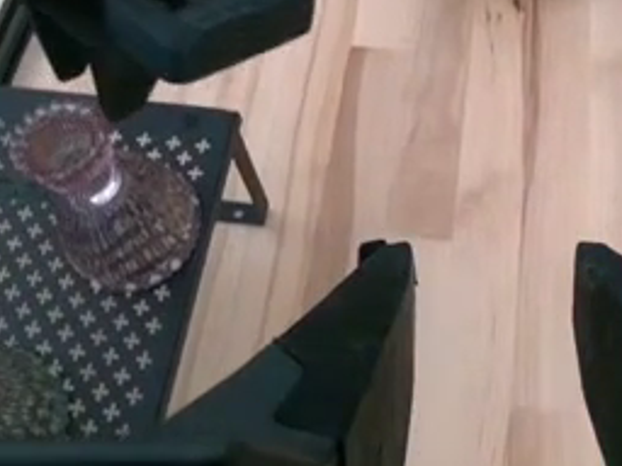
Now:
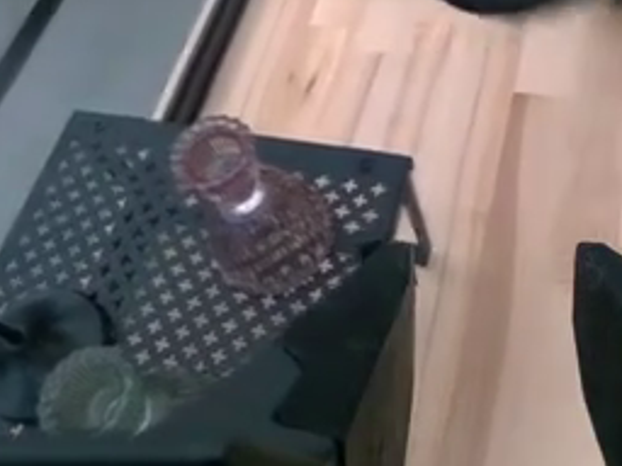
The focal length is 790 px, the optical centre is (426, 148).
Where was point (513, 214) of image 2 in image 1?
[352, 169]
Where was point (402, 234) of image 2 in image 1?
[232, 192]
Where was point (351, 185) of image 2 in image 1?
[174, 143]
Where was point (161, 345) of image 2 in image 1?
out of view
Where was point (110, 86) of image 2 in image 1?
out of view
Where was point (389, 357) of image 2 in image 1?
on the gripper
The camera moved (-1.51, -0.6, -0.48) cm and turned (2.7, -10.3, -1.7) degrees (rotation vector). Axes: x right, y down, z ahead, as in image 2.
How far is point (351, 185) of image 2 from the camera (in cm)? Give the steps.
In image 1: (174, 143)
Lens distortion: small
Corrected for the turn = (174, 143) rotated by (-2.7, 10.3, 1.7) degrees = (323, 175)
Disparity in x = 323 - 351 = -28 px
Pixels from centre = 323 - 426 = -103 px
Depth = (focal length * move right - pixels from centre * move ahead) / disparity = (790 * (-1.51) - (-103) * (-0.48)) / (-28) = (-1192.9 - 49.44) / (-28) = -1242.34 / (-28) = 44.4 cm
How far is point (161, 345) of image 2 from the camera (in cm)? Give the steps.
In image 1: out of view, so can't triangulate
Depth by eye ≈ 40.3 cm
